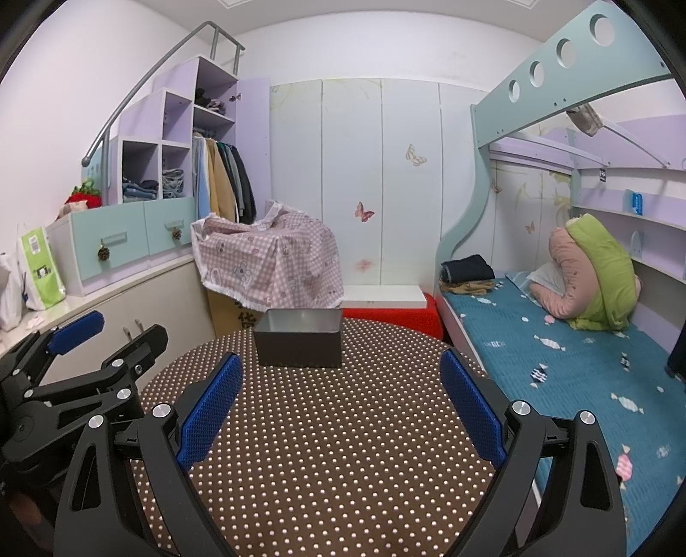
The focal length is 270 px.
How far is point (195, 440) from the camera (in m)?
0.07
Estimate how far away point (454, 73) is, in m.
1.29
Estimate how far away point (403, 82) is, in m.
1.38
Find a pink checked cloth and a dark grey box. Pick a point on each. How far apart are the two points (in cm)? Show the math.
Pink checked cloth: at (282, 260), depth ≈ 107.5 cm
Dark grey box: at (289, 337), depth ≈ 41.2 cm
Offset across the image ≈ 24.1 cm
Depth offset = 107.5 − 41.2 = 66.3 cm
Straight-line distance = √(offset across the image² + depth offset²) = √(24.1² + 66.3²) = 70.5 cm
